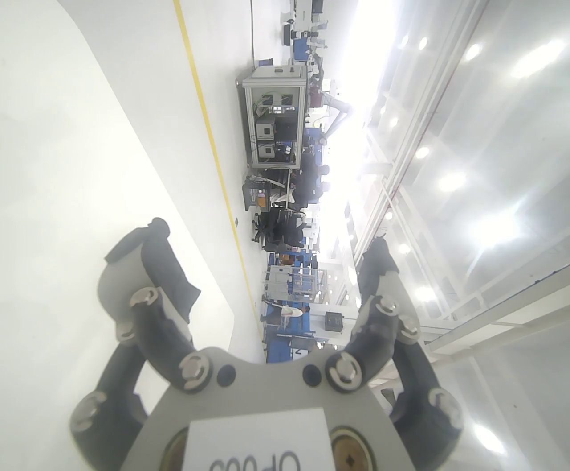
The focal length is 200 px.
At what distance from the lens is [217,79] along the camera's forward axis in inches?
81.21

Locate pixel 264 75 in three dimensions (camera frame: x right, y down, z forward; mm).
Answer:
(-136, -2176, 2732)

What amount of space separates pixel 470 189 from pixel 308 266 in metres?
4.508

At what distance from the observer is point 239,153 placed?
2933mm

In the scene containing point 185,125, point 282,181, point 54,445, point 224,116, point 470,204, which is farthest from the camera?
point 470,204

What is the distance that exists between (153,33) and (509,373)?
280.43 inches

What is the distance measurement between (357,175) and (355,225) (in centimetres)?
178.6

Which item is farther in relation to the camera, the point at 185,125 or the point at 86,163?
the point at 185,125

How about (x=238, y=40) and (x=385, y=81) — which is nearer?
(x=238, y=40)

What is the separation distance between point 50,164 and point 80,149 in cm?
3.9

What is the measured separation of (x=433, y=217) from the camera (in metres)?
5.193

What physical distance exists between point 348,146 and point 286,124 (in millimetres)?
3630

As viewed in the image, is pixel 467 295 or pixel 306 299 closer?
pixel 467 295

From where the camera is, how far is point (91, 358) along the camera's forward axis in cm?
25.7

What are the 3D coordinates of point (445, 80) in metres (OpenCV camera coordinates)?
(4.113, -3.699, 4.776)

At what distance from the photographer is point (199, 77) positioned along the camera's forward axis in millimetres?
1711

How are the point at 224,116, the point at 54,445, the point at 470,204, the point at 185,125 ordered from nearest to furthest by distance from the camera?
the point at 54,445 < the point at 185,125 < the point at 224,116 < the point at 470,204

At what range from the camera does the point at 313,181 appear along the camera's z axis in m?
3.487

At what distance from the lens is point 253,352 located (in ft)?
16.949

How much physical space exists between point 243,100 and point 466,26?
17.302ft

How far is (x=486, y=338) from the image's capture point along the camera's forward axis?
439.9cm

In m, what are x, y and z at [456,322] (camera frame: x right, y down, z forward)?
(4.432, 2.142, 4.833)

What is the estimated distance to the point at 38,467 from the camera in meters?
0.207
